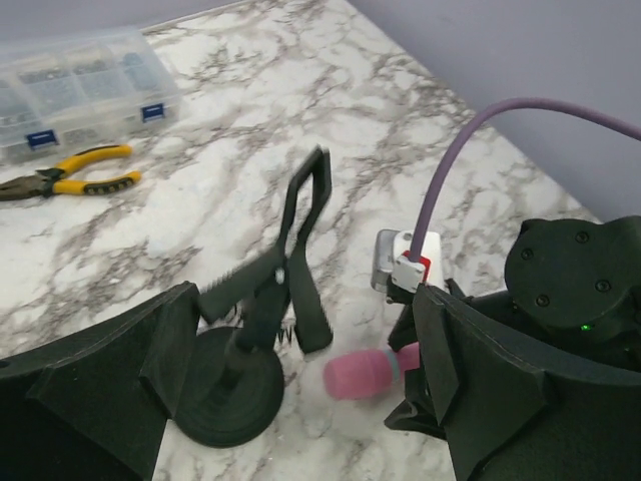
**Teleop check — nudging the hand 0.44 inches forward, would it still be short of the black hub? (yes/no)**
Yes.

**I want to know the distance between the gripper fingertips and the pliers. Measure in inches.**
15.3

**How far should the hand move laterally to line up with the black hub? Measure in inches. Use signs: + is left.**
+3.5

